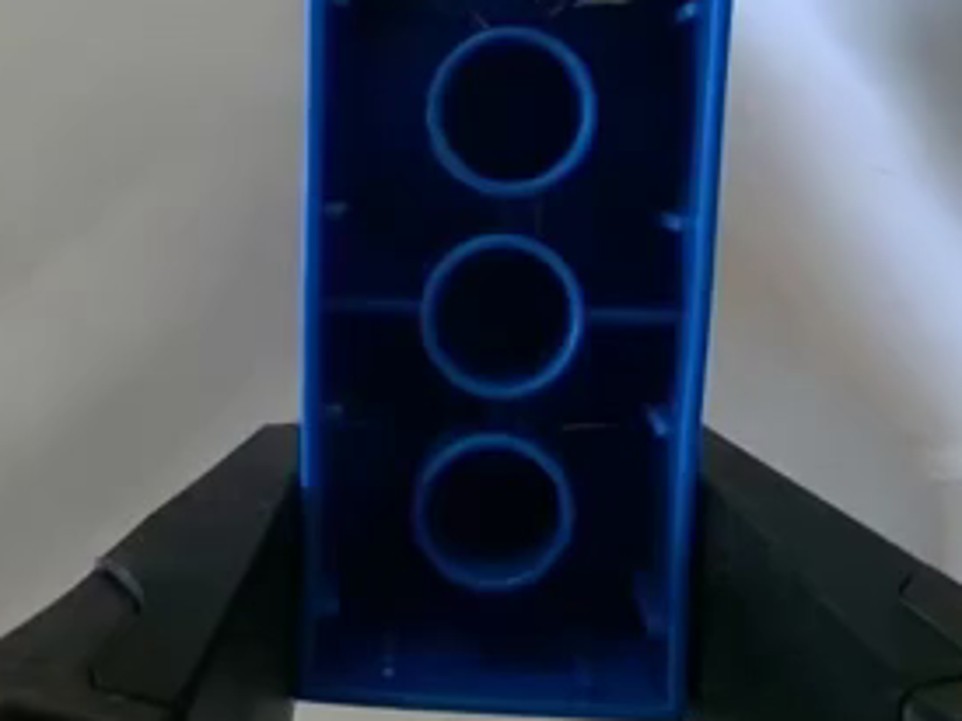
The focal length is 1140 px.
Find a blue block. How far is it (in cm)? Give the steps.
Position in the image: (519, 12)
Edges: (304, 294), (706, 311)
Span in the image = √((706 − 304)² + (311 − 294)²) = 402 px
Actual span ≈ 3.1 cm
Depth = focal length × actual span / span in the image = 1140 × 3.1 / 402 = 8.8 cm
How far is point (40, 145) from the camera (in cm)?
17.7
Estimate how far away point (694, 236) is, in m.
0.09
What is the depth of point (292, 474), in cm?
9.3
